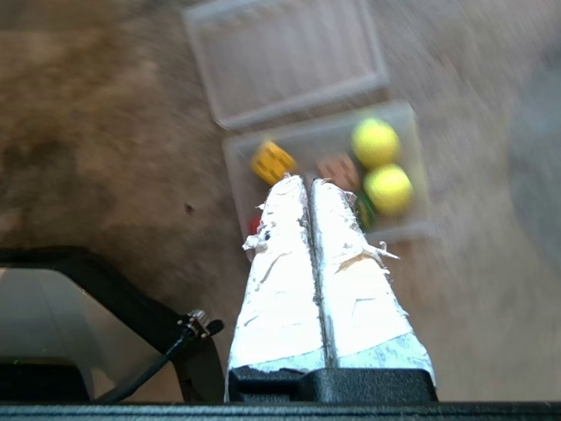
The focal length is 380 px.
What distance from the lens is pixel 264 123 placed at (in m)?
0.60

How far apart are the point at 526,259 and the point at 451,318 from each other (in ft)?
0.53

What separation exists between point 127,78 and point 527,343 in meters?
0.80

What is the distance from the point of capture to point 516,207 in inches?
24.38

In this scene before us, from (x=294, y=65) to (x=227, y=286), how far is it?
37.2 cm

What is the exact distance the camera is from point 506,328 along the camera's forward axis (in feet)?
2.10

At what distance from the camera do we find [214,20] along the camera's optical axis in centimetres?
58.3

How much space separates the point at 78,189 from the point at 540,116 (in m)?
0.76

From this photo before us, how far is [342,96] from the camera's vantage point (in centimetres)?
59.4

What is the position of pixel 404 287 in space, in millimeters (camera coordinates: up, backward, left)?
(-129, -626, -205)

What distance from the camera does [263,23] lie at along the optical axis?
584 mm

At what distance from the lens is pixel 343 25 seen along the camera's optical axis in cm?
58.6

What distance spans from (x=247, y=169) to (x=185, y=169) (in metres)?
0.10

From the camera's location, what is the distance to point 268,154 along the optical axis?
551mm

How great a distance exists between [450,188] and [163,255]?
0.48 m

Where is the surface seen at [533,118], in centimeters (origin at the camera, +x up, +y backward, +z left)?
(14.8, -60.7, -40.8)

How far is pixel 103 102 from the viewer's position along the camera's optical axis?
59.4cm

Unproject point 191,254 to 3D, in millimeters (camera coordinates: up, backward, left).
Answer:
(-73, -615, 146)
